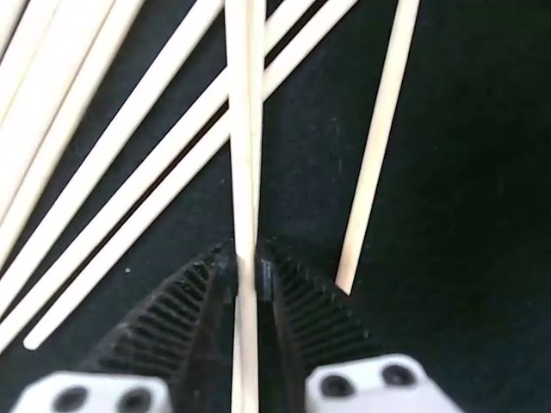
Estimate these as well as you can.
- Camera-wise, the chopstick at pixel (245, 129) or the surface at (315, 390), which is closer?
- The surface at (315, 390).
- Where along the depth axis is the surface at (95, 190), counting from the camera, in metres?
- Approximately 0.12 metres.
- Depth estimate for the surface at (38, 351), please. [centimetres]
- Approximately 13 centimetres.
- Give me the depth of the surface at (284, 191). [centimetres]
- Approximately 12 centimetres.
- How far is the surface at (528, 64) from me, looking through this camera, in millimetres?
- Approximately 119 millimetres.
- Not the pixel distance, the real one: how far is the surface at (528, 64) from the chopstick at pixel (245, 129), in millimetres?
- Approximately 88 millimetres.
